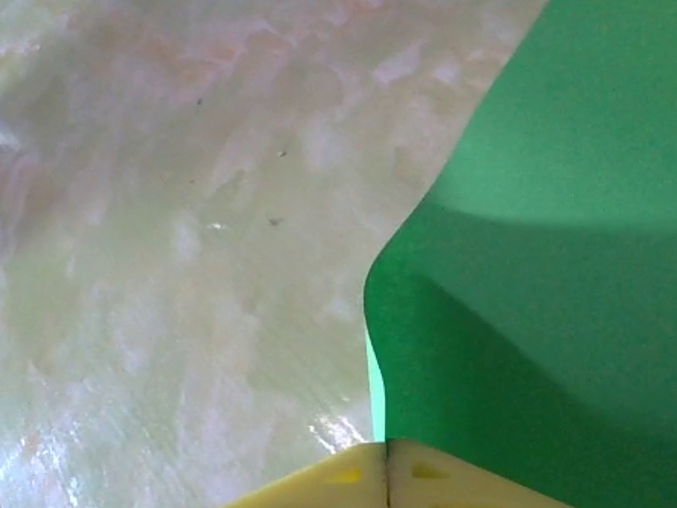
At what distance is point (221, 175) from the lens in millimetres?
175

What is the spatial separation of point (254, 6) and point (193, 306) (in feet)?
0.310

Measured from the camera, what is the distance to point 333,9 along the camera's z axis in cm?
16.5

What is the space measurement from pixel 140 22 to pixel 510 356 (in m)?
0.183

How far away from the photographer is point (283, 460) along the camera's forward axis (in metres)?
0.140

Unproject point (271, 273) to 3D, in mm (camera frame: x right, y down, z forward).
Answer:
(-17, 5, 155)

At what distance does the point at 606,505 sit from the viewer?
3.89 inches

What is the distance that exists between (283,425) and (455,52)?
98mm

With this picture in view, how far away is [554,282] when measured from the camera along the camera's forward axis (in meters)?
0.113

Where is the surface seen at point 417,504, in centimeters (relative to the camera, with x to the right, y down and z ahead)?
(1.0, 3.0, 7.1)

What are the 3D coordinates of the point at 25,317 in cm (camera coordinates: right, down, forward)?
(-11.0, 2.2, 21.5)

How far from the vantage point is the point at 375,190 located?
143mm

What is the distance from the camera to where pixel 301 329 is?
145mm

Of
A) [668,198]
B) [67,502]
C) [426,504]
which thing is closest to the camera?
[426,504]

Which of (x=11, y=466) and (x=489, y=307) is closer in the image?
(x=489, y=307)

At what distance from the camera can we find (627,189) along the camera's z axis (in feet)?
0.358

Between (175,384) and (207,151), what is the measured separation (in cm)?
6.8

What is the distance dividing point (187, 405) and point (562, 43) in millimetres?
128

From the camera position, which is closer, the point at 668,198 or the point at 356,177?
the point at 668,198

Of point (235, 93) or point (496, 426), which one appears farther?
point (235, 93)

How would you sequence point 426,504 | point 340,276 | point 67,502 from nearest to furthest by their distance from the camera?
point 426,504 < point 340,276 < point 67,502

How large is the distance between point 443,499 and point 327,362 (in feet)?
0.227

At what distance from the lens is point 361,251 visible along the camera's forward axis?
5.54 inches
